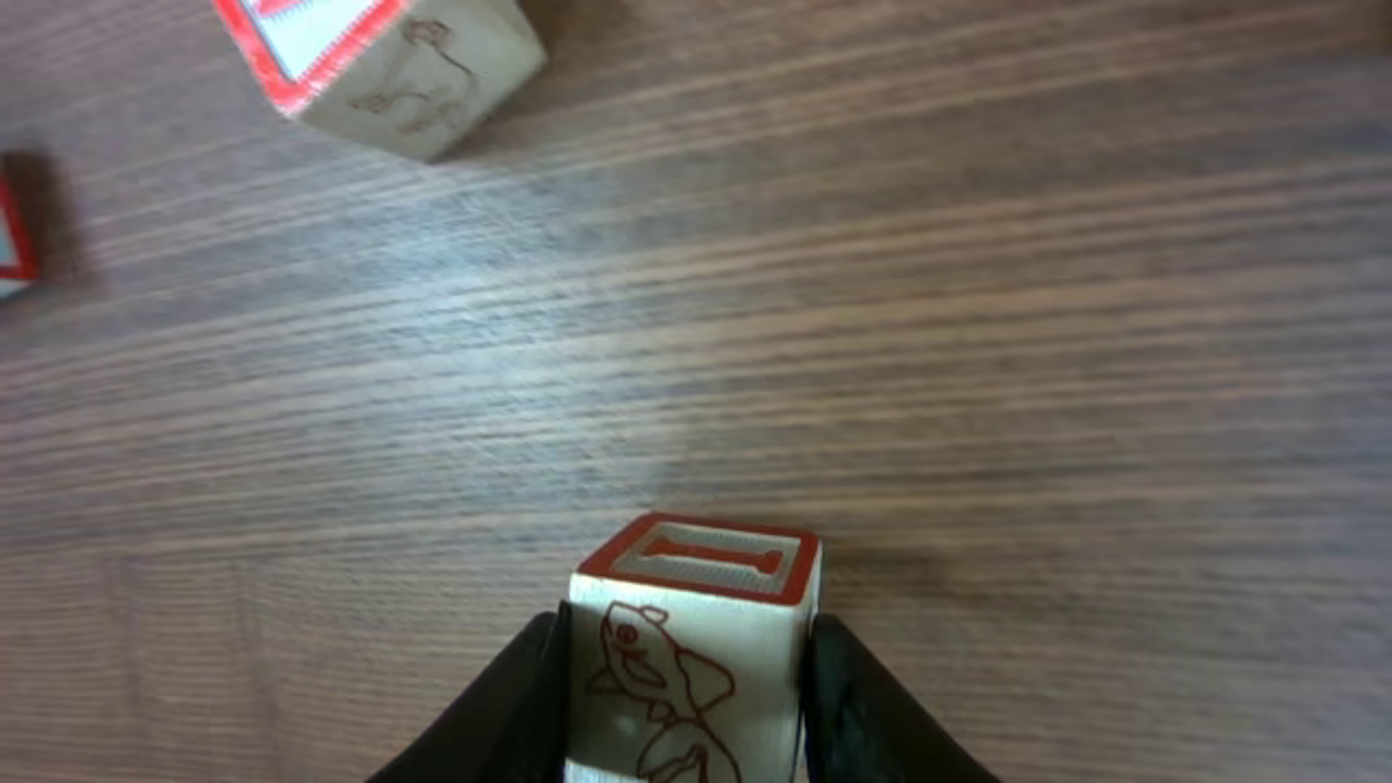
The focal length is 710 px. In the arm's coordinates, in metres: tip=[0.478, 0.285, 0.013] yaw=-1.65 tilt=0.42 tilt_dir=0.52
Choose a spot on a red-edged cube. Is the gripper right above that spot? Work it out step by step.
Red-edged cube: pixel (697, 592)
Spot straight below the gripper: (687, 648)
Error right in the image ≈ 0.003 m
Error up in the image ≈ 0.011 m
Image right, in the arm's axes = (cos(yaw), sin(yaw)) = (cos(-1.65), sin(-1.65)) = (-0.079, -0.997)
Image up, in the arm's axes = (-sin(yaw), cos(yaw)) = (0.997, -0.079)
Move = error right · image right + error up · image up = 0.003 · (-0.079, -0.997) + 0.011 · (0.997, -0.079) = (0.011, -0.004) m
Goal = tip + move = (0.478, 0.285) + (0.011, -0.004) = (0.489, 0.281) m
Distance to move = √(0.011² + (-0.004)²) = 0.012 m
Lined up (within 0.02 m)? 0.012 < 0.02, so yes
